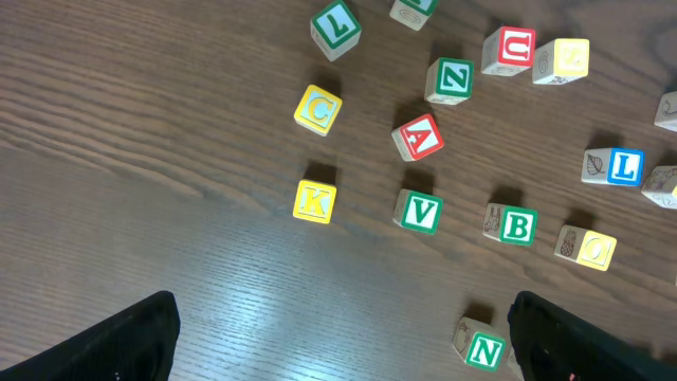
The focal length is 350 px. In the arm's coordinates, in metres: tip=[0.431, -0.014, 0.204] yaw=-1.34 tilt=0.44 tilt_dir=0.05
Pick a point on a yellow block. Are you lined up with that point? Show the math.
Yellow block: at (315, 194)
Spot straight below the gripper: (319, 222)
Error right in the image ≈ -0.003 m
Error up in the image ≈ 0.025 m
Image right, in the arm's axes = (cos(yaw), sin(yaw)) = (cos(-1.34), sin(-1.34)) = (0.229, -0.973)
Image up, in the arm's axes = (-sin(yaw), cos(yaw)) = (0.973, 0.229)
Move = error right × image right + error up × image up = -0.003 × (0.229, -0.973) + 0.025 × (0.973, 0.229) = (0.024, 0.009) m
Target = tip + move = (0.431, -0.014) + (0.024, 0.009) = (0.455, -0.005) m
Length of the move = √(0.024² + 0.009²) = 0.026 m
Lined up (within 0.02 m)? 0.026 ≥ 0.02, so no
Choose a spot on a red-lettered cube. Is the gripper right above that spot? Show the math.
Red-lettered cube: at (417, 137)
Spot straight below the gripper: (319, 222)
Error right in the image ≈ 0.077 m
Error up in the image ≈ 0.072 m
Image right, in the arm's axes = (cos(yaw), sin(yaw)) = (cos(-1.34), sin(-1.34)) = (0.229, -0.973)
Image up, in the arm's axes = (-sin(yaw), cos(yaw)) = (0.973, 0.229)
Move = error right × image right + error up × image up = 0.077 × (0.229, -0.973) + 0.072 × (0.973, 0.229) = (0.088, -0.058) m
Target = tip + move = (0.431, -0.014) + (0.088, -0.058) = (0.519, -0.072) m
Length of the move = √(0.088² + (-0.058)²) = 0.105 m
Lined up (within 0.02 m)? 0.105 ≥ 0.02, so no
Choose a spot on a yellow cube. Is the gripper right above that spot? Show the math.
Yellow cube: at (321, 105)
Spot straight below the gripper: (319, 222)
Error right in the image ≈ 0.000 m
Error up in the image ≈ 0.096 m
Image right, in the arm's axes = (cos(yaw), sin(yaw)) = (cos(-1.34), sin(-1.34)) = (0.229, -0.973)
Image up, in the arm's axes = (-sin(yaw), cos(yaw)) = (0.973, 0.229)
Move = error right × image right + error up × image up = 0.000 × (0.229, -0.973) + 0.096 × (0.973, 0.229) = (0.093, 0.022) m
Target = tip + move = (0.431, -0.014) + (0.093, 0.022) = (0.524, 0.008) m
Length of the move = √(0.093² + 0.022²) = 0.096 m
Lined up (within 0.02 m)? 0.096 ≥ 0.02, so no
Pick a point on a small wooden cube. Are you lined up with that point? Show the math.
Small wooden cube: at (450, 72)
Spot straight below the gripper: (319, 222)
Error right in the image ≈ 0.102 m
Error up in the image ≈ 0.125 m
Image right, in the arm's axes = (cos(yaw), sin(yaw)) = (cos(-1.34), sin(-1.34)) = (0.229, -0.973)
Image up, in the arm's axes = (-sin(yaw), cos(yaw)) = (0.973, 0.229)
Move = error right × image right + error up × image up = 0.102 × (0.229, -0.973) + 0.125 × (0.973, 0.229) = (0.145, -0.071) m
Target = tip + move = (0.431, -0.014) + (0.145, -0.071) = (0.576, -0.085) m
Length of the move = √(0.145² + (-0.071)²) = 0.161 m
Lined up (within 0.02 m)? 0.161 ≥ 0.02, so no
